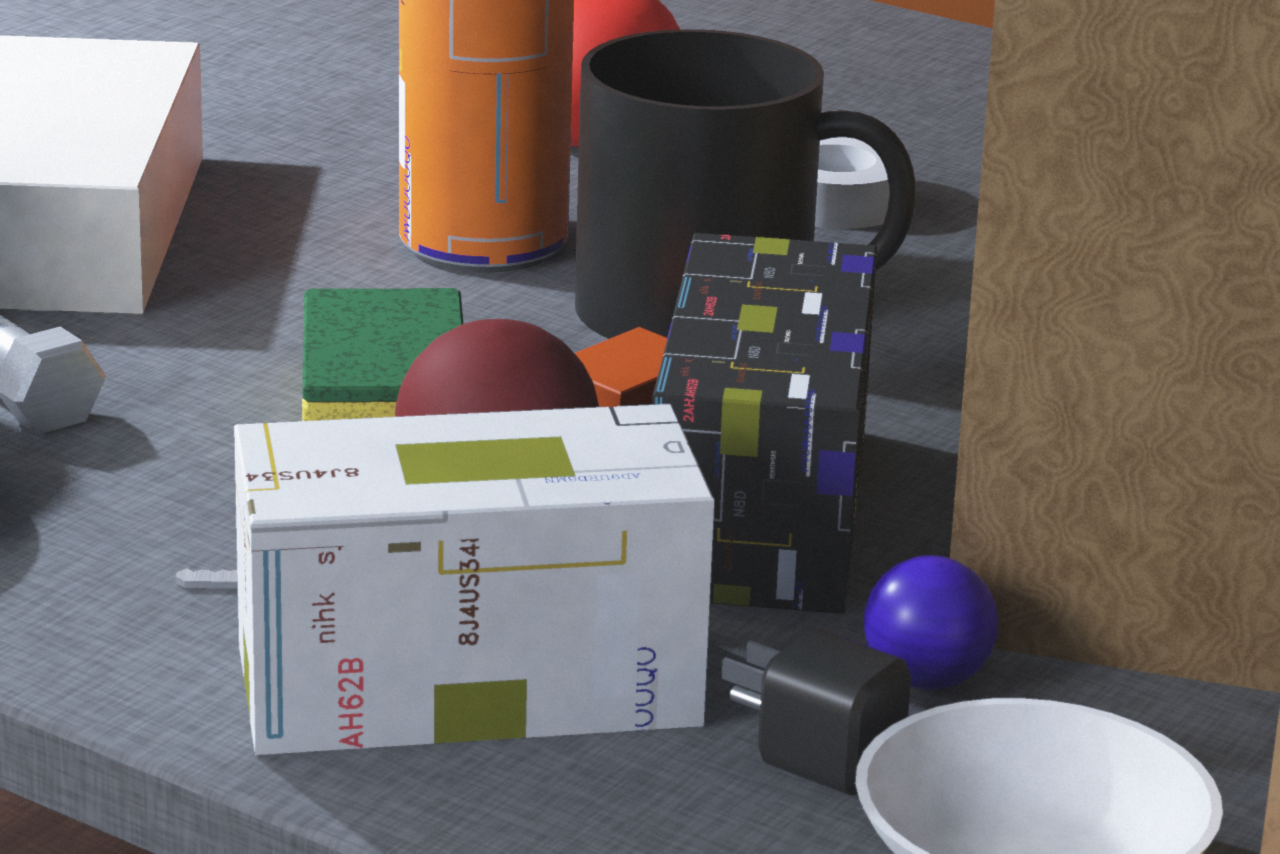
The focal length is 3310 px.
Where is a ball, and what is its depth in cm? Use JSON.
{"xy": [933, 620], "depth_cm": 96.6}
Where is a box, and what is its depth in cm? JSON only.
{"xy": [471, 577], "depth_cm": 93.0}
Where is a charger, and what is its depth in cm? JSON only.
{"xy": [820, 703], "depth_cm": 92.1}
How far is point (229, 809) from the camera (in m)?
0.922
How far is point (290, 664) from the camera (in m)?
0.931
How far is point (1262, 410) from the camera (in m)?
0.960
